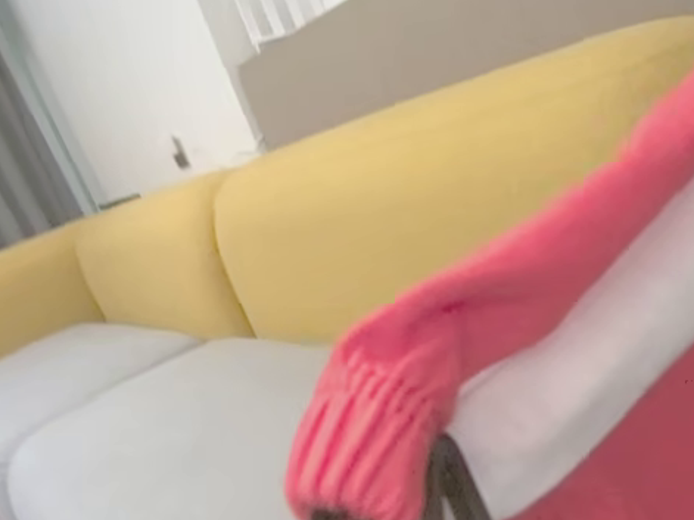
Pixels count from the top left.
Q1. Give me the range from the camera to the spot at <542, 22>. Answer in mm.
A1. 1133

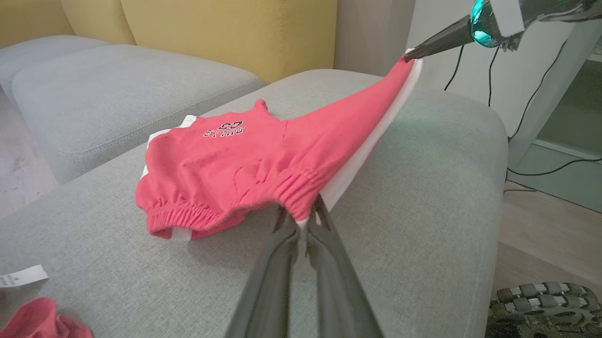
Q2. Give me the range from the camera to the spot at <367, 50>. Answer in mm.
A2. 830

